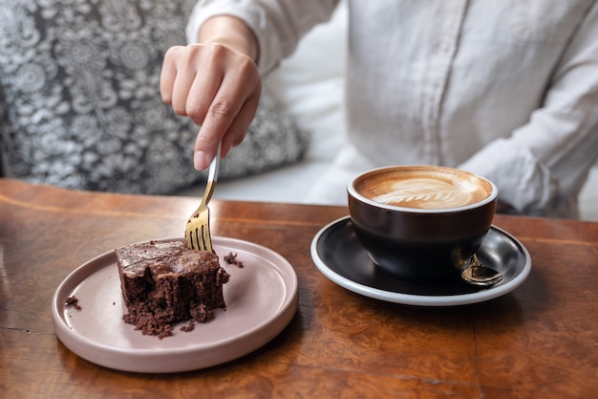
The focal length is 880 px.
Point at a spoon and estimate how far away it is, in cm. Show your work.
Pixel: (480, 274)
Edge pixels: (463, 270), (501, 279)
Span in pixels = √((501 - 463)² + (279 - 270)²) = 39 px
True span ≈ 2.9 cm
Depth = focal length × true span / span in pixels = 880 × 2.9 / 39 = 65.4 cm
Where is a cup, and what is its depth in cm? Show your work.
Pixel: (421, 217)
Edge pixels: (351, 215), (492, 219)
Span in pixels = √((492 - 351)² + (219 - 215)²) = 141 px
True span ≈ 10.3 cm
Depth = focal length × true span / span in pixels = 880 × 10.3 / 141 = 64.3 cm
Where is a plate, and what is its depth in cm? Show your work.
Pixel: (180, 350)
Edge pixels: (55, 329), (296, 300)
Span in pixels = √((296 - 55)² + (329 - 300)²) = 243 px
True span ≈ 16.5 cm
Depth = focal length × true span / span in pixels = 880 × 16.5 / 243 = 59.8 cm
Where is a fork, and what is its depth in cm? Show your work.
Pixel: (203, 212)
Edge pixels: (195, 249), (220, 143)
Span in pixels = √((220 - 195)² + (249 - 143)²) = 109 px
True span ≈ 8.4 cm
Depth = focal length × true span / span in pixels = 880 × 8.4 / 109 = 67.8 cm
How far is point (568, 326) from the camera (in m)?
0.611
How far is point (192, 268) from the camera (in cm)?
61.0
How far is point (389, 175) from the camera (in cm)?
70.7
